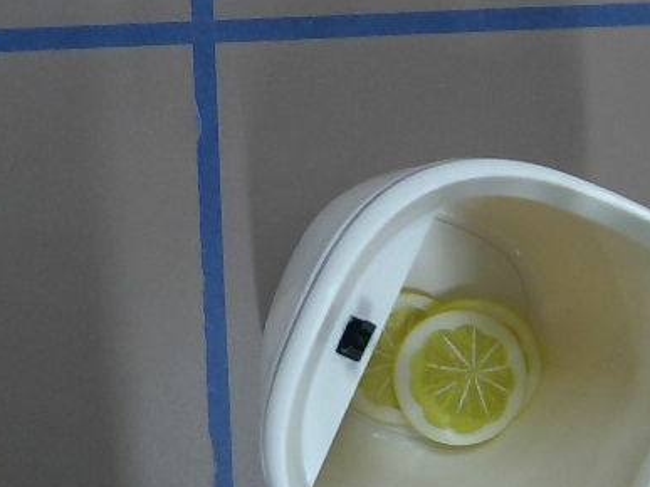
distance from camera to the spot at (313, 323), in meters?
0.213
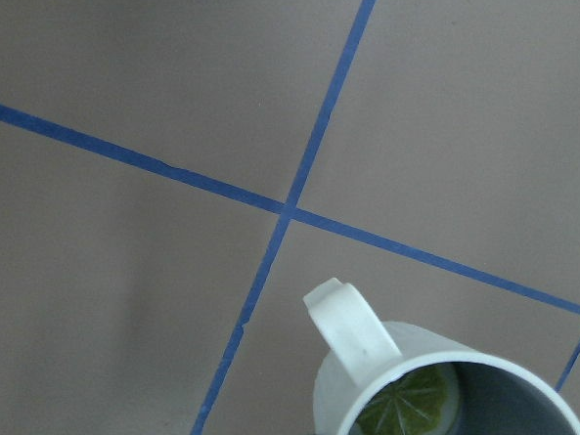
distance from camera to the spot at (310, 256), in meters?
0.375
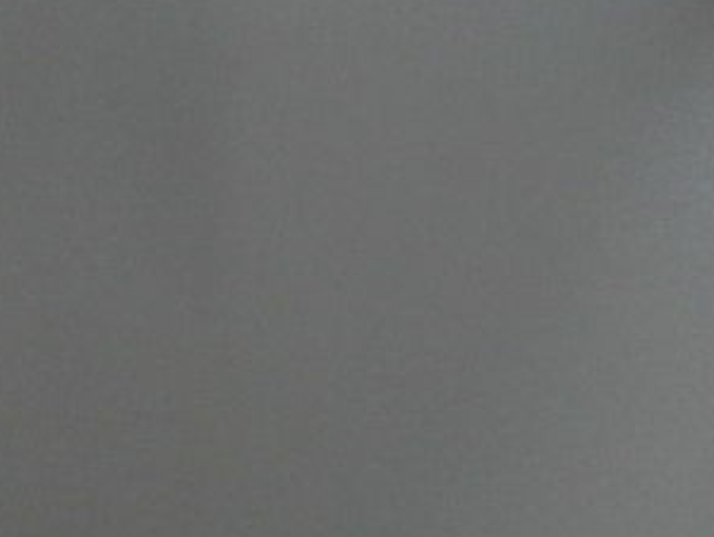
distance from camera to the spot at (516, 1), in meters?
0.364
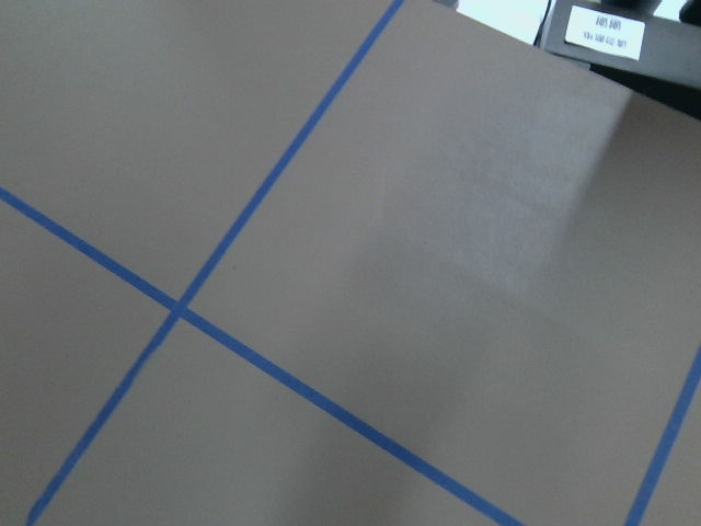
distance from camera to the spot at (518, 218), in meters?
0.457
